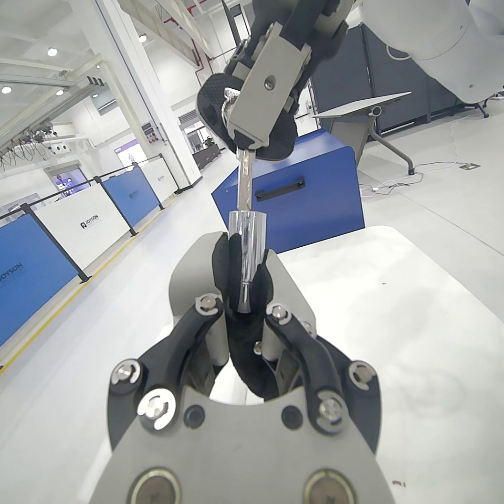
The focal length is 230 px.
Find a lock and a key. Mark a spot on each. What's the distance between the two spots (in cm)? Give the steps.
Lock: at (246, 248), depth ≈ 11.6 cm
Key: at (244, 179), depth ≈ 12.1 cm
Offset across the image ≈ 3.7 cm
Depth offset = 12.1 - 11.6 = 0.5 cm
Straight-line distance = sqrt(offset across the image^2 + depth offset^2) = sqrt(3.7^2 + 0.5^2) = 3.7 cm
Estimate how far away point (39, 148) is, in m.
4.75
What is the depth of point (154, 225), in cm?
440.9
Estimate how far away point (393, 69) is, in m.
3.06
